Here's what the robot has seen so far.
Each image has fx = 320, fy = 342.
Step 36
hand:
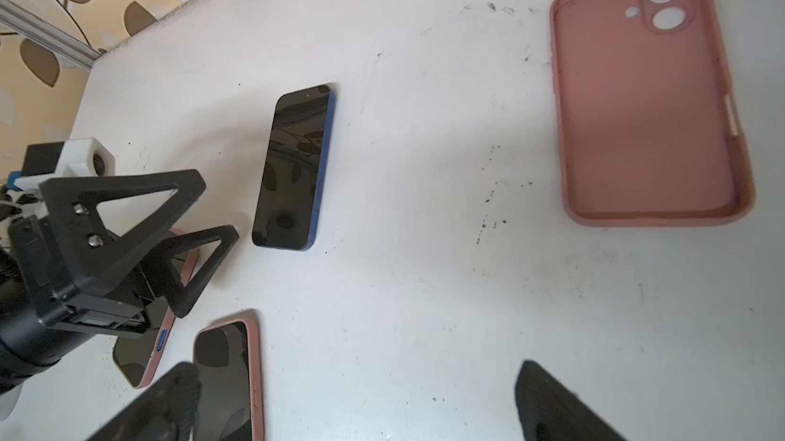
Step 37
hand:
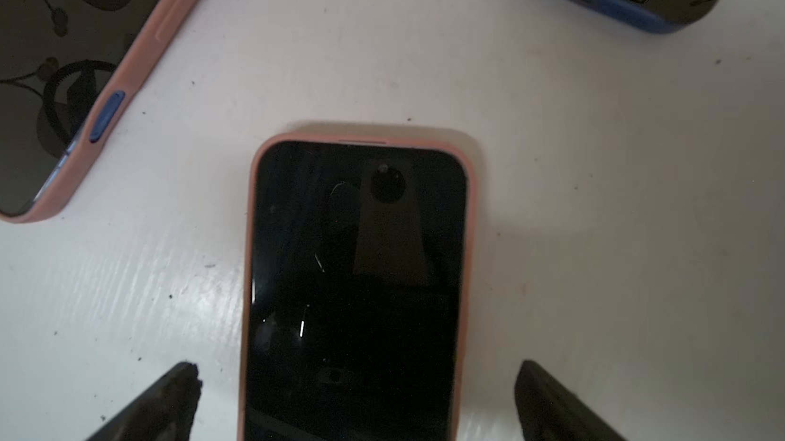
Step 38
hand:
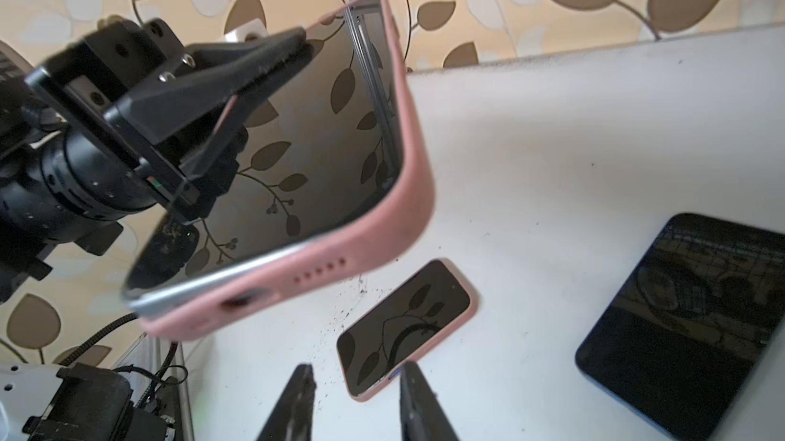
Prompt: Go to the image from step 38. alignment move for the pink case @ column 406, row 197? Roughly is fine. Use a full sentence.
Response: Before approaching the pink case @ column 406, row 197, the arm must first move 8 mm right and 66 mm up.

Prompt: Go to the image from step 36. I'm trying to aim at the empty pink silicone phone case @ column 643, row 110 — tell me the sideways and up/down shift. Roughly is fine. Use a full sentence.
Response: To center the empty pink silicone phone case @ column 643, row 110 on the tool axis, the gripper moves 163 mm right and 49 mm up.

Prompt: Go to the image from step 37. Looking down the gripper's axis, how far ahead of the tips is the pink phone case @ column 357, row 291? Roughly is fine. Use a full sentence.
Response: Only counting the approach direction, the pink phone case @ column 357, row 291 is forward of the fingertip plane by 20 mm.

